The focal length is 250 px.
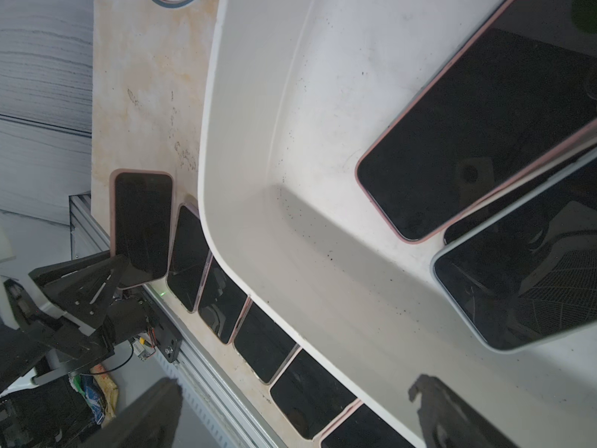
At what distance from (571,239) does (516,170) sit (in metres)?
0.044

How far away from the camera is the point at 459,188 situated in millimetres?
159

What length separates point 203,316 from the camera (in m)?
0.374

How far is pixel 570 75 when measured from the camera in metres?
0.127

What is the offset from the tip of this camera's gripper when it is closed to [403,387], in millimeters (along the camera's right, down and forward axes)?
(71, 49, 73)

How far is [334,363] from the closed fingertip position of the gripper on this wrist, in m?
0.085

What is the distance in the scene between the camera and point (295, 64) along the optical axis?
8.13 inches

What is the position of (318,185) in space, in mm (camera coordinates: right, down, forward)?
(18, -32, 232)

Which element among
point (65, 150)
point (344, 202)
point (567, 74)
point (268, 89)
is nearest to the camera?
point (567, 74)

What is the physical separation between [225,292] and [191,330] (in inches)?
5.02

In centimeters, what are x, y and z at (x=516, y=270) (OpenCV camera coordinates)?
(13.2, 2.6, 15.0)

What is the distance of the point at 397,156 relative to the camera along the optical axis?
17.5cm

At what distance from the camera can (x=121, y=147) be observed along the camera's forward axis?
413 millimetres

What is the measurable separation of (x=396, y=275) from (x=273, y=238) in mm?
114

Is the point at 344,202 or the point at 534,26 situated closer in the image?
the point at 534,26

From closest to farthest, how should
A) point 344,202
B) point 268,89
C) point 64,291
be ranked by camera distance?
point 268,89 → point 344,202 → point 64,291

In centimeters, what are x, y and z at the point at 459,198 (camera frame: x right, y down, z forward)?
(10.2, -1.5, 16.0)

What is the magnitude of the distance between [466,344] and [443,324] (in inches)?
0.76

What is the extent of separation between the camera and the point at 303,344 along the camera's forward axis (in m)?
0.177

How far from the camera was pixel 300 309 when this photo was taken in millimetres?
195

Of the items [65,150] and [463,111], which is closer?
[463,111]

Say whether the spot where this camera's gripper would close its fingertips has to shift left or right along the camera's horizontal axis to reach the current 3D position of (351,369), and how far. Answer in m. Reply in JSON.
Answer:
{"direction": "right", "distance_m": 0.035}

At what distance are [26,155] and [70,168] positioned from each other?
0.063 metres

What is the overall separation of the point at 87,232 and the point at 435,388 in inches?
26.43

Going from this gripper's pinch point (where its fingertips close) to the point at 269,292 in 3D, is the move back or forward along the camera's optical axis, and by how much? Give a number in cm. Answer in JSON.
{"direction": "forward", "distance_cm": 10.8}

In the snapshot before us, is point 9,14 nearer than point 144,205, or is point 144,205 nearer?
point 144,205

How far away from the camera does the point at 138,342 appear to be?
48.1 centimetres
